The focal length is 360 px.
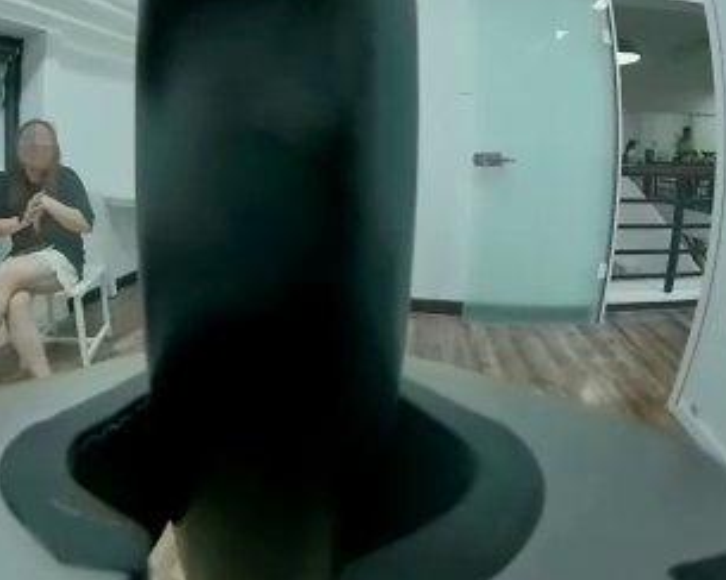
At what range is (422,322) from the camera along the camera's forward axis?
7.903 feet

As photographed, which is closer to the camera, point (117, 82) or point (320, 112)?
point (320, 112)

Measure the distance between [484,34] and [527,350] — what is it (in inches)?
72.10

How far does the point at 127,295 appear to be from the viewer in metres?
2.310

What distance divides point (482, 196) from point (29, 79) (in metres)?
2.881

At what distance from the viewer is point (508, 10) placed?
1747mm

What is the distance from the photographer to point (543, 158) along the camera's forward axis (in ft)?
6.718

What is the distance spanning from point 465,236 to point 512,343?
68.6cm

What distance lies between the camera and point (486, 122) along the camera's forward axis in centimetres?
201.9

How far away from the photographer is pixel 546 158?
2047 mm

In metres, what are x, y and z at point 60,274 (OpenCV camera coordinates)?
(-1.258, 0.020, 1.215)

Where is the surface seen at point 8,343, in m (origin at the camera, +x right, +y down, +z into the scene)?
(-1.859, 0.459, 1.443)

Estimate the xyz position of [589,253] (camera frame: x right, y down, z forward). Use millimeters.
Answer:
(1420, -154, 2218)

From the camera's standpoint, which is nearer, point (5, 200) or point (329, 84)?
point (329, 84)

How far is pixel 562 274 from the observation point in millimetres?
2292

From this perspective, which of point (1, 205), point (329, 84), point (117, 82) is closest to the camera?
point (329, 84)

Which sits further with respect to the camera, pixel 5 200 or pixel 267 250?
pixel 5 200

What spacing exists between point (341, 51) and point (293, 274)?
1.43 inches

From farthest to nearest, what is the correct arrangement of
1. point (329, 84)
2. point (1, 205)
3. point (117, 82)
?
point (117, 82)
point (1, 205)
point (329, 84)

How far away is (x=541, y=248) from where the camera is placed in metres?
2.251

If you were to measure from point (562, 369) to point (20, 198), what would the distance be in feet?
8.872

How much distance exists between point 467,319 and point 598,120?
146.2 cm

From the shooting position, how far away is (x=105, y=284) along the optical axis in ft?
5.485
